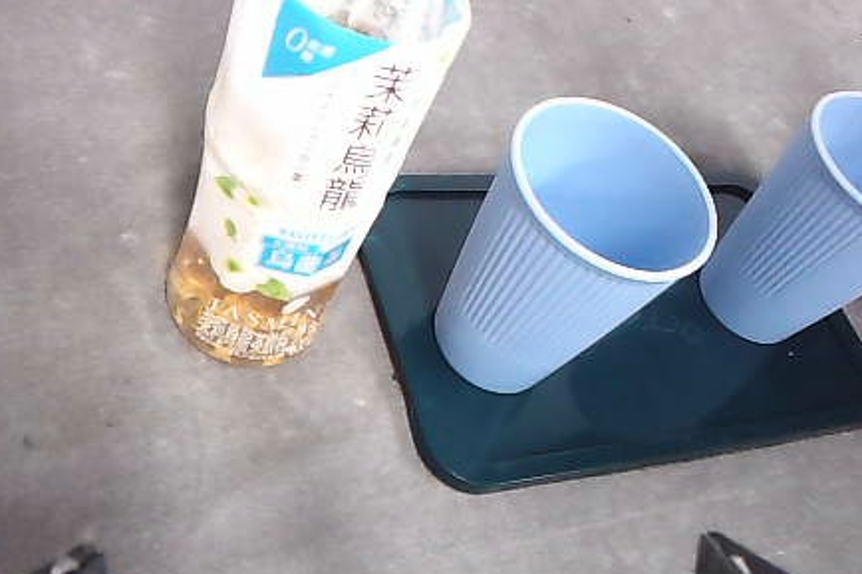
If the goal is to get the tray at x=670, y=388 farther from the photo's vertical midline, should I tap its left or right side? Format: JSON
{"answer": "left"}
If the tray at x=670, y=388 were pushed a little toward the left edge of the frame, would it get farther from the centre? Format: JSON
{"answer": "no"}
